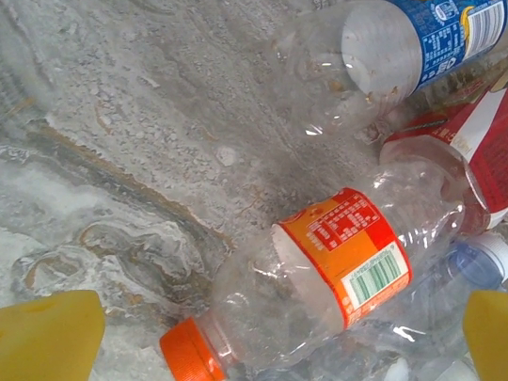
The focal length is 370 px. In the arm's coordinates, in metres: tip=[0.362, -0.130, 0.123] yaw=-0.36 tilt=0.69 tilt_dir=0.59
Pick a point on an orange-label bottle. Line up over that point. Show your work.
Orange-label bottle: at (344, 235)
Where the gripper would land: (192, 260)
Offset right in the picture ≈ 0.057 m
Offset up in the picture ≈ 0.014 m
Picture right, in the arm's axes = (cos(yaw), sin(yaw)) = (cos(-0.36), sin(-0.36)) = (0.936, -0.352)
Picture up, in the arm's axes = (-sin(yaw), cos(yaw)) = (0.352, 0.936)
Move = offset right * picture right + offset up * picture up = 0.057 * (0.936, -0.352) + 0.014 * (0.352, 0.936) = (0.058, -0.007) m
New position = tip + move = (0.362, -0.130) + (0.058, -0.007) = (0.420, -0.137) m
Distance to move = sqrt(0.058^2 + (-0.007)^2) = 0.058 m
Lined up before the move (within 0.02 m)? 0.058 >= 0.02, so no
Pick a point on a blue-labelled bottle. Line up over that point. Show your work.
Blue-labelled bottle: at (349, 59)
Where the gripper would land: (192, 260)
Offset right in the picture ≈ 0.053 m
Offset up in the picture ≈ 0.091 m
Picture right, in the arm's axes = (cos(yaw), sin(yaw)) = (cos(-0.36), sin(-0.36)) = (0.936, -0.352)
Picture up, in the arm's axes = (-sin(yaw), cos(yaw)) = (0.352, 0.936)
Move = offset right * picture right + offset up * picture up = 0.053 * (0.936, -0.352) + 0.091 * (0.352, 0.936) = (0.082, 0.067) m
New position = tip + move = (0.362, -0.130) + (0.082, 0.067) = (0.444, -0.063) m
Distance to move = sqrt(0.082^2 + 0.067^2) = 0.106 m
Lined up before the move (within 0.02 m)? 0.106 >= 0.02, so no
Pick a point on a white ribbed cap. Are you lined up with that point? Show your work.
White ribbed cap: at (491, 243)
Where the gripper would land: (192, 260)
Offset right in the picture ≈ 0.171 m
Offset up in the picture ≈ 0.005 m
Picture right, in the arm's axes = (cos(yaw), sin(yaw)) = (cos(-0.36), sin(-0.36)) = (0.936, -0.352)
Picture up, in the arm's axes = (-sin(yaw), cos(yaw)) = (0.352, 0.936)
Move = offset right * picture right + offset up * picture up = 0.171 * (0.936, -0.352) + 0.005 * (0.352, 0.936) = (0.162, -0.056) m
New position = tip + move = (0.362, -0.130) + (0.162, -0.056) = (0.524, -0.186) m
Distance to move = sqrt(0.162^2 + (-0.056)^2) = 0.171 m
Lined up (within 0.02 m)? 0.171 >= 0.02, so no
